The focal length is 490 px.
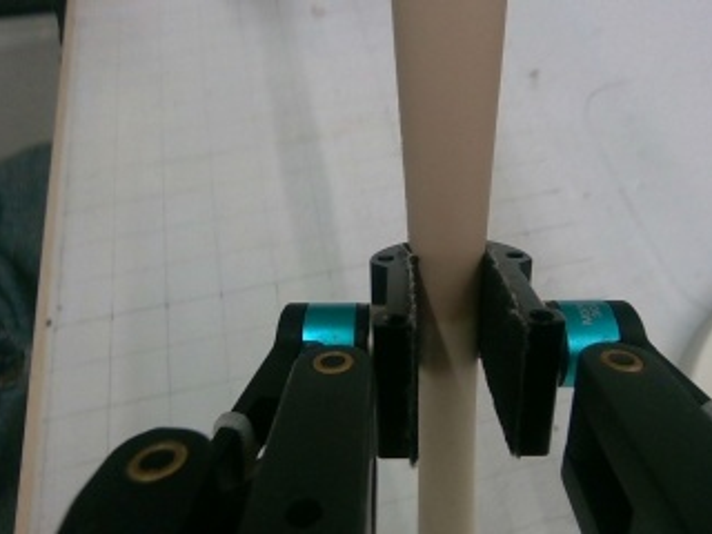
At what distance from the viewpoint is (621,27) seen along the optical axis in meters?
0.286

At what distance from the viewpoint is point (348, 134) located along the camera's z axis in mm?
257

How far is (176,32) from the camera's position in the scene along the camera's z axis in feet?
0.983

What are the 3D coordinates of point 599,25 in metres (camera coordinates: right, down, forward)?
(0.152, -0.151, 0.288)

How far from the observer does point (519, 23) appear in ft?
0.956

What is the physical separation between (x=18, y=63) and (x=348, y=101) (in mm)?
1312

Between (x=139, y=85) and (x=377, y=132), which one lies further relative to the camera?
(x=139, y=85)

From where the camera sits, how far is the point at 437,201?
0.082m

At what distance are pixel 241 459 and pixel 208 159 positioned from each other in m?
0.215

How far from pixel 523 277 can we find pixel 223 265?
168 mm

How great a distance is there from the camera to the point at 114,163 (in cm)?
25.7

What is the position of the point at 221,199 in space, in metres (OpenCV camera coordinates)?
(-0.065, -0.033, 0.243)

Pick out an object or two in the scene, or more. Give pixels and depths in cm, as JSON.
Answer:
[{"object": "cream shaft", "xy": [446, 134], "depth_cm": 7.6}]

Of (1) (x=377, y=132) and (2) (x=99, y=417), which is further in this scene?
(1) (x=377, y=132)

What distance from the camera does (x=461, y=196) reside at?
0.081m

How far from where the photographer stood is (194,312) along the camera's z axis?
0.713 ft

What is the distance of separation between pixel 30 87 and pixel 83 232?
1.211 m

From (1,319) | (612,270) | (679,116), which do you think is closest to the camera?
(612,270)
